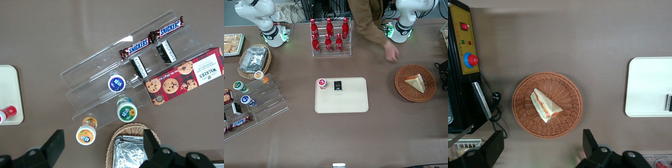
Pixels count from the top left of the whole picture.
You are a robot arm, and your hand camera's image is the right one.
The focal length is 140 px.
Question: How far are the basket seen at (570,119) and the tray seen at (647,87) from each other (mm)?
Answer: around 360 millimetres

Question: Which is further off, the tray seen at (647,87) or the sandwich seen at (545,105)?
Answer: the tray

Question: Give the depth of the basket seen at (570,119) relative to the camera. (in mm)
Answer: around 596 millimetres

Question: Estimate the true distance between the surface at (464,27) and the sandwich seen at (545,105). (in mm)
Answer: around 411 millimetres

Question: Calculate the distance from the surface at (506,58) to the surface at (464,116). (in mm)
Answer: around 271 millimetres

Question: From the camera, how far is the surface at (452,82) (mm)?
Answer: around 447 millimetres

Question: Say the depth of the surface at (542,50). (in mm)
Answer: around 565 millimetres

